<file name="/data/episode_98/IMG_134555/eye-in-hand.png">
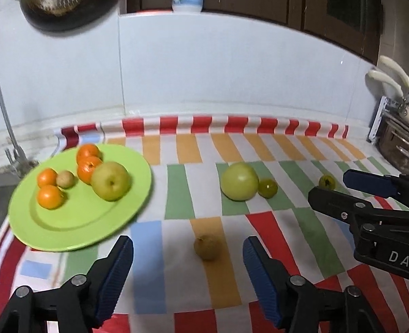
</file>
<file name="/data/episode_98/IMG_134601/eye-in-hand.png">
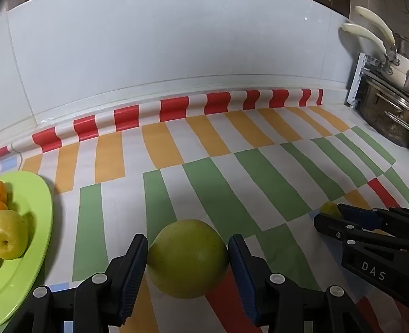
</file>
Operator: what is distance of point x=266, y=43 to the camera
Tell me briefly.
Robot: Looks like 32.5 centimeters.
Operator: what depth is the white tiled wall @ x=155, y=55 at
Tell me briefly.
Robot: 28.0 centimeters.
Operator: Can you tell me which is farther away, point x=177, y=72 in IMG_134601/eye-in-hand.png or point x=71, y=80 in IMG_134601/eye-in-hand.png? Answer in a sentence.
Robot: Point x=177, y=72 in IMG_134601/eye-in-hand.png is the more distant one.
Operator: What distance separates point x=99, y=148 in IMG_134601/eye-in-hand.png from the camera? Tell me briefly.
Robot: Roughly 27.4 centimeters.
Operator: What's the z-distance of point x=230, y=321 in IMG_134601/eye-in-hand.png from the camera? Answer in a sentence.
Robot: That's 12.2 centimeters.
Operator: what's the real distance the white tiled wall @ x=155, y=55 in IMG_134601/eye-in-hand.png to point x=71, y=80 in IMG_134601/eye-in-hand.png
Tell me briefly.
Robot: Just about 13.3 centimeters.
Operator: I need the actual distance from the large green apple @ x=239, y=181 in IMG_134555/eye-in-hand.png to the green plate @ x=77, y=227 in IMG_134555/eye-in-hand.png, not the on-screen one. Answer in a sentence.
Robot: It comes to 20.4 centimeters.
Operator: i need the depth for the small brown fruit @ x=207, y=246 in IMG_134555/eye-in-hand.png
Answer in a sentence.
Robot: The small brown fruit @ x=207, y=246 in IMG_134555/eye-in-hand.png sits about 18.8 centimeters away.
